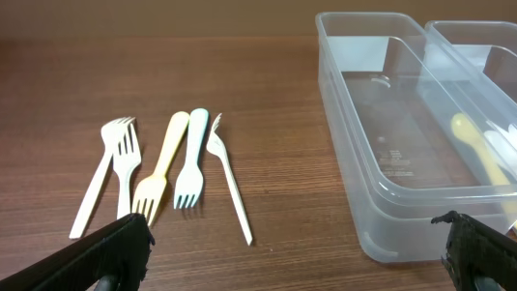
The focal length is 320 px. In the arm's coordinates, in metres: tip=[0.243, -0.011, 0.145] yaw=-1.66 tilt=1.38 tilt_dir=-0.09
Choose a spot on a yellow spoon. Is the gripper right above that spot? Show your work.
Yellow spoon: at (468, 134)
Spot straight below the gripper: below the image
Offset right in the image ≈ 0.180 m
Offset up in the image ≈ 0.195 m
Image right, in the arm's axes = (cos(yaw), sin(yaw)) = (cos(-1.66), sin(-1.66)) = (-0.089, -0.996)
Image up, in the arm's axes = (-sin(yaw), cos(yaw)) = (0.996, -0.089)
Move = offset right · image right + offset up · image up = 0.180 · (-0.089, -0.996) + 0.195 · (0.996, -0.089) = (0.178, -0.197) m
New position = tip + move = (0.243, -0.011) + (0.178, -0.197) = (0.421, -0.208) m
Length of the move = √(0.178² + (-0.197)²) = 0.266 m
Lined up (within 0.02 m)? 0.266 ≥ 0.02, so no
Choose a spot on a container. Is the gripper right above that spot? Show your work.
Container: at (408, 106)
Spot straight below the gripper: below the image
Offset right in the image ≈ 0.151 m
Offset up in the image ≈ 0.294 m
Image right, in the arm's axes = (cos(yaw), sin(yaw)) = (cos(-1.66), sin(-1.66)) = (-0.089, -0.996)
Image up, in the arm's axes = (-sin(yaw), cos(yaw)) = (0.996, -0.089)
Move = offset right · image right + offset up · image up = 0.151 · (-0.089, -0.996) + 0.294 · (0.996, -0.089) = (0.279, -0.177) m
New position = tip + move = (0.243, -0.011) + (0.279, -0.177) = (0.522, -0.188) m
Length of the move = √(0.279² + (-0.177)²) = 0.330 m
Lined up (within 0.02 m)? 0.330 ≥ 0.02, so no
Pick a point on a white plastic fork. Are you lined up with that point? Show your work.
White plastic fork: at (127, 155)
Spot straight below the gripper: below the image
Offset right in the image ≈ -0.177 m
Offset up in the image ≈ 0.183 m
Image right, in the arm's axes = (cos(yaw), sin(yaw)) = (cos(-1.66), sin(-1.66)) = (-0.089, -0.996)
Image up, in the arm's axes = (-sin(yaw), cos(yaw)) = (0.996, -0.089)
Move = offset right · image right + offset up · image up = -0.177 · (-0.089, -0.996) + 0.183 · (0.996, -0.089) = (0.198, 0.160) m
New position = tip + move = (0.243, -0.011) + (0.198, 0.160) = (0.441, 0.149) m
Length of the move = √(0.198² + 0.160²) = 0.255 m
Lined up (within 0.02 m)? 0.255 ≥ 0.02, so no
